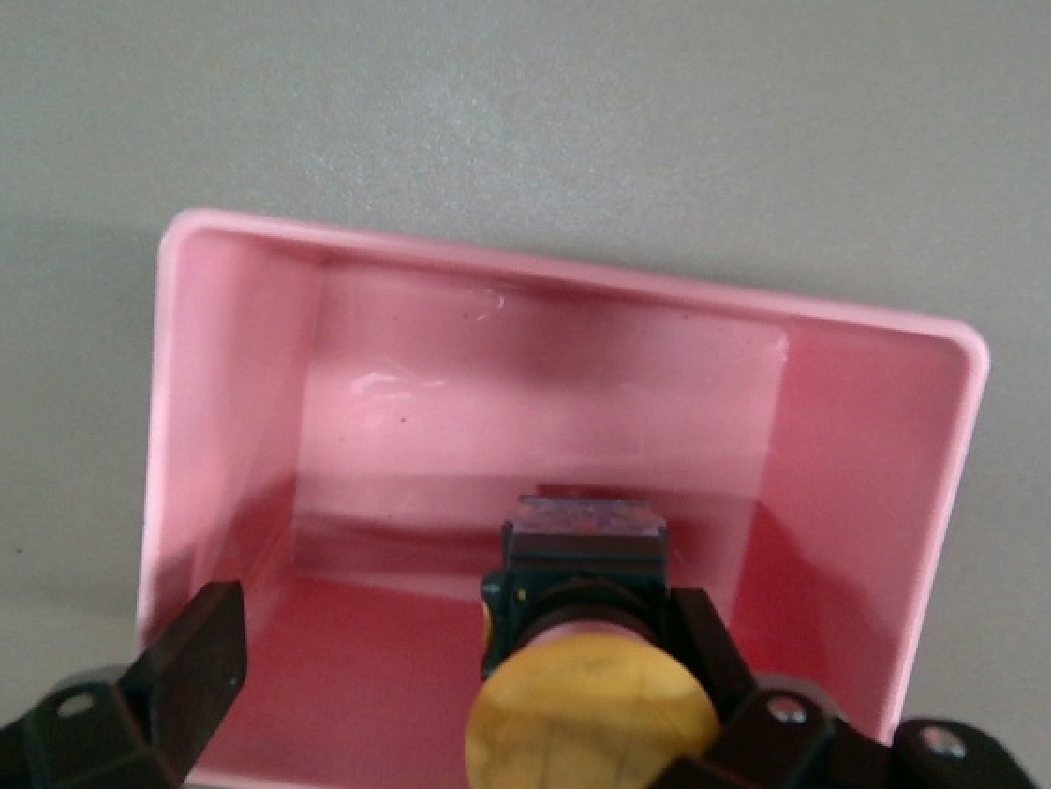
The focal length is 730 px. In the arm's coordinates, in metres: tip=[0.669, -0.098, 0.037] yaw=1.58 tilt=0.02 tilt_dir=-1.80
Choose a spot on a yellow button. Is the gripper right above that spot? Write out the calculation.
Yellow button: at (589, 714)
Spot straight below the gripper: (472, 539)
Offset right in the image ~ 0.024 m
Offset up in the image ~ 0.007 m, after correcting for the viewing angle (in raw pixels, the point is below the landing spot)
Image right, in the arm's axes = (cos(yaw), sin(yaw)) = (cos(1.58), sin(1.58)) = (-0.009, 1.000)
Image up, in the arm's axes = (-sin(yaw), cos(yaw)) = (-1.000, -0.009)
Move = offset right * image right + offset up * image up = 0.024 * (-0.009, 1.000) + 0.007 * (-1.000, -0.009) = (-0.007, 0.024) m
Goal = tip + move = (0.669, -0.098) + (-0.007, 0.024) = (0.662, -0.074) m
Distance to move = sqrt((-0.007)**2 + 0.024**2) = 0.025 m
Lined up (within 0.02 m)? 0.025 >= 0.02, so no
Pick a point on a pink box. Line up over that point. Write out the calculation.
Pink box: at (225, 433)
Spot straight below the gripper: (472, 539)
Offset right in the image ~ -0.048 m
Offset up in the image ~ 0.042 m
Image right, in the arm's axes = (cos(yaw), sin(yaw)) = (cos(1.58), sin(1.58)) = (-0.009, 1.000)
Image up, in the arm's axes = (-sin(yaw), cos(yaw)) = (-1.000, -0.009)
Move = offset right * image right + offset up * image up = -0.048 * (-0.009, 1.000) + 0.042 * (-1.000, -0.009) = (-0.042, -0.048) m
Goal = tip + move = (0.669, -0.098) + (-0.042, -0.048) = (0.627, -0.146) m
Distance to move = sqrt((-0.042)**2 + (-0.048)**2) = 0.064 m
Already lined up (within 0.02 m)? 0.064 >= 0.02, so no
